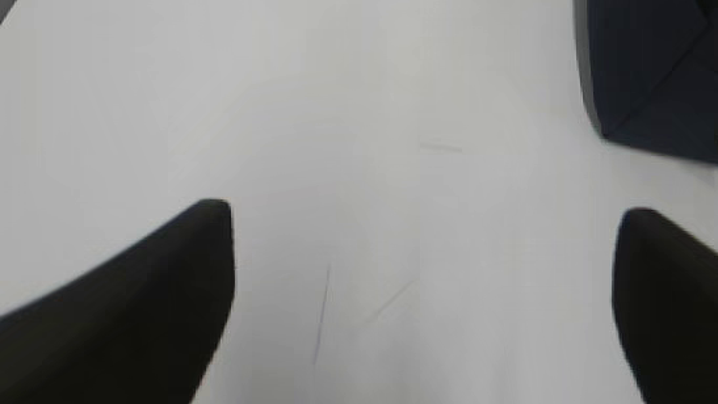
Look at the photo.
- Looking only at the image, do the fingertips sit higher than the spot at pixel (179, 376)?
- Yes.
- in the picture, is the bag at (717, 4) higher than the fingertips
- Yes.
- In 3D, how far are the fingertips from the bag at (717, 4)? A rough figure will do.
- 27 centimetres.
